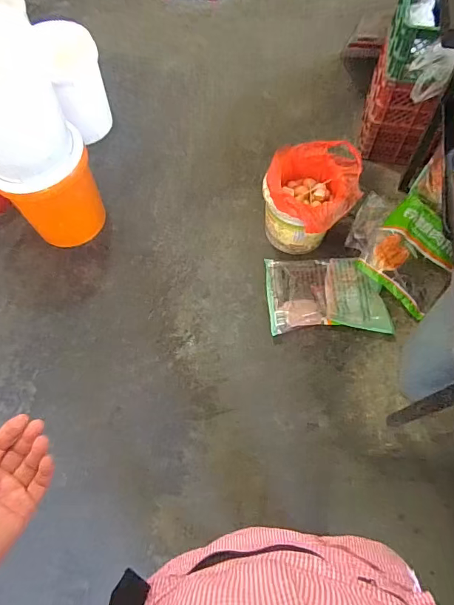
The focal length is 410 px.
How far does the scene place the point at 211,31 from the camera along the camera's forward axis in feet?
7.081

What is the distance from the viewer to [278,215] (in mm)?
1350

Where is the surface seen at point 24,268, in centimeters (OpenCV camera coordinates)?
(-75.8, -12.6, 154.2)

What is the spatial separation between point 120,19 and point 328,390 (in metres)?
2.169

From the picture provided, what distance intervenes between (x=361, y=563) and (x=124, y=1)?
106.93 inches

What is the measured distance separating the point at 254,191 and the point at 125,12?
1.399 m

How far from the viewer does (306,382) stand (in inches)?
52.69

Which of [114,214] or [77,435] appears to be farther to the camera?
[114,214]

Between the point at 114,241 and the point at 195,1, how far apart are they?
5.140 feet

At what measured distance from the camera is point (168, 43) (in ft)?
7.039

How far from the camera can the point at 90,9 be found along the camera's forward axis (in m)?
2.218

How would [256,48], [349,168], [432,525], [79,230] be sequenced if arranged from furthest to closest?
[256,48], [79,230], [349,168], [432,525]

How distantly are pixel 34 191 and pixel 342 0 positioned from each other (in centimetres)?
193.7

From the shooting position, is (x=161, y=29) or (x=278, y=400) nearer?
(x=278, y=400)

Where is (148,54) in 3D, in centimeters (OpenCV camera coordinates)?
(-40.3, -126.8, 211.1)

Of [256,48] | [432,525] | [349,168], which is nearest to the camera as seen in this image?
[432,525]

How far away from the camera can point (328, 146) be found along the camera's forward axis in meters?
1.349

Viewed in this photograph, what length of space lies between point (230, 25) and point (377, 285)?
166.2cm

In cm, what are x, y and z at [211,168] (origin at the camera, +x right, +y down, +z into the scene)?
(-6.4, -57.0, 175.4)

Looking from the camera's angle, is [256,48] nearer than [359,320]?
No

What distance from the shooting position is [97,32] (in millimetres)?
2146

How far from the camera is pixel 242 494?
3.999 feet

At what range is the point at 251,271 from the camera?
4.971ft
